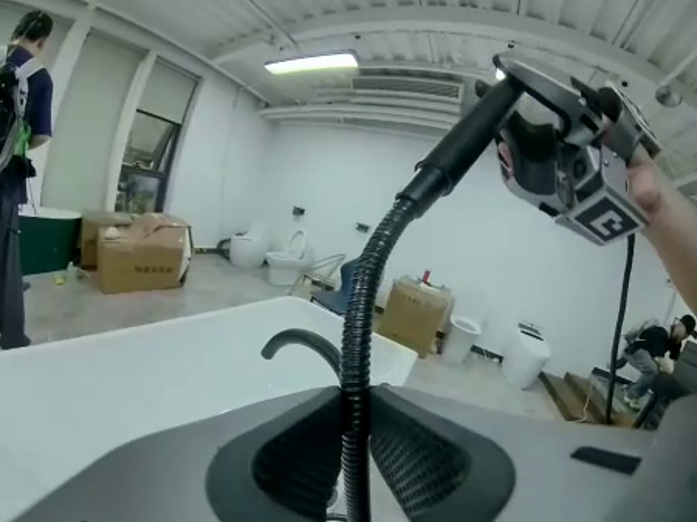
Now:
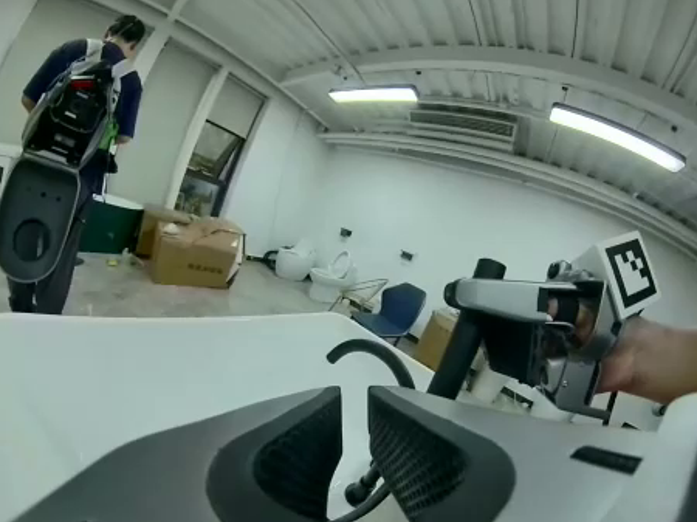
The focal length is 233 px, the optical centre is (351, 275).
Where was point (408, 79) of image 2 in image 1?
[347, 45]
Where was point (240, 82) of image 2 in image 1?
[170, 65]
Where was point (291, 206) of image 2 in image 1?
[239, 190]
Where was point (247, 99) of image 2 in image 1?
[179, 82]
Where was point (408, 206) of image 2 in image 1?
[358, 177]
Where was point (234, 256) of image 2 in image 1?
[182, 251]
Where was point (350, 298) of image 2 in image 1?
[311, 277]
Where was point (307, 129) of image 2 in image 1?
[246, 107]
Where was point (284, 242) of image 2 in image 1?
[236, 229]
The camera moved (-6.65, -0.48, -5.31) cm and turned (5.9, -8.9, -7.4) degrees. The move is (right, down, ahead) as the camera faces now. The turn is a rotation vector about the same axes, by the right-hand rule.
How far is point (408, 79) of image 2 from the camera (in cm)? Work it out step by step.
In image 1: (347, 45)
Lens distortion: too large to triangulate
Depth ≈ 210.7 cm
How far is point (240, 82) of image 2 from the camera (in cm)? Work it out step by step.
In image 1: (170, 65)
Lens distortion: too large to triangulate
Depth ≈ 260.8 cm
